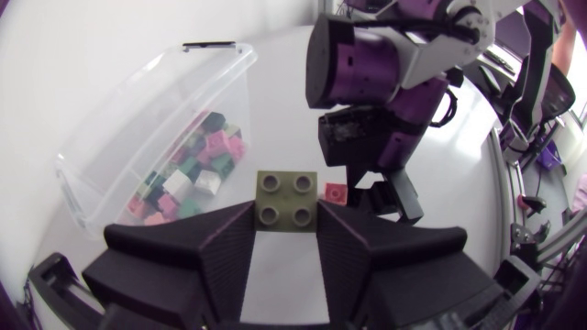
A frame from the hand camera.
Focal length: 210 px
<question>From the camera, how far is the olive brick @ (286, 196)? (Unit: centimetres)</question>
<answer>about 10.1 centimetres</answer>
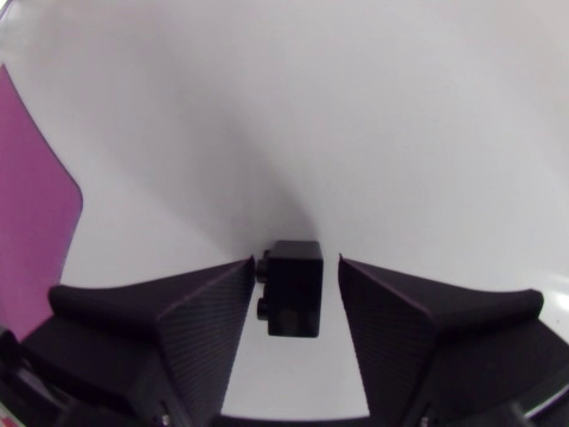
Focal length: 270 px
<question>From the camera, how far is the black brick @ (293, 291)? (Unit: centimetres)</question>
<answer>about 9.5 centimetres</answer>
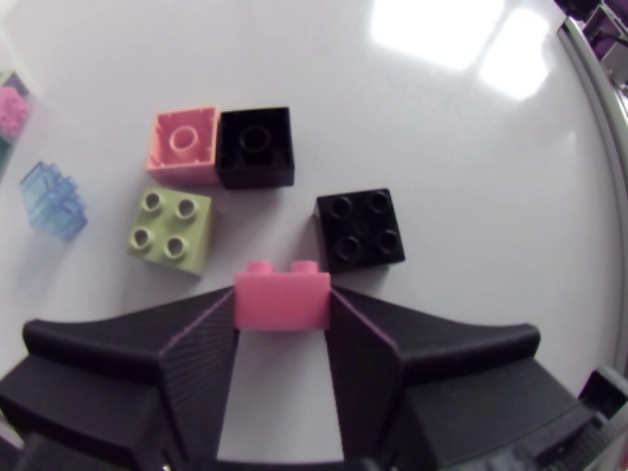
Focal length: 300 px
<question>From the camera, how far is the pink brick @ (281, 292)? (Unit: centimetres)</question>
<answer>about 9.4 centimetres</answer>
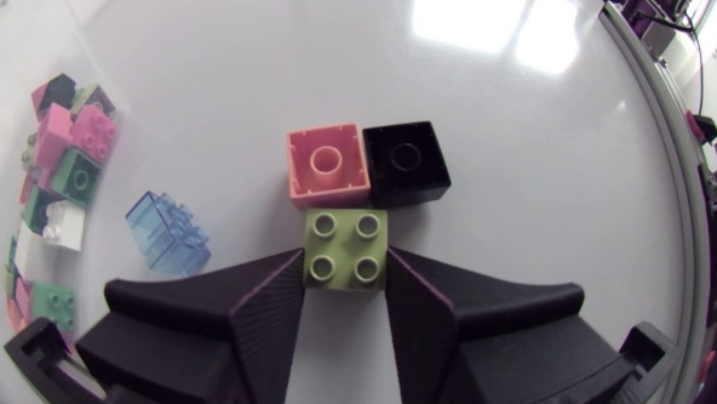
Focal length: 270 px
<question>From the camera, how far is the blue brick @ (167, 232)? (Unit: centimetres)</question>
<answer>about 9.3 centimetres</answer>
